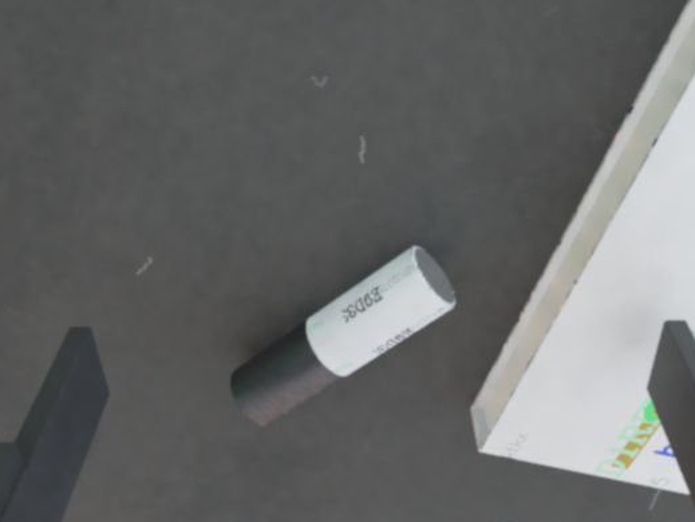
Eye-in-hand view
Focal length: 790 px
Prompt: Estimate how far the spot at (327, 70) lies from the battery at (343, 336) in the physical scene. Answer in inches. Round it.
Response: Around 2 inches.

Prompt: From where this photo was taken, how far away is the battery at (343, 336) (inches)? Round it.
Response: Around 6 inches.

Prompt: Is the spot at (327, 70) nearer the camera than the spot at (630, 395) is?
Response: Yes.

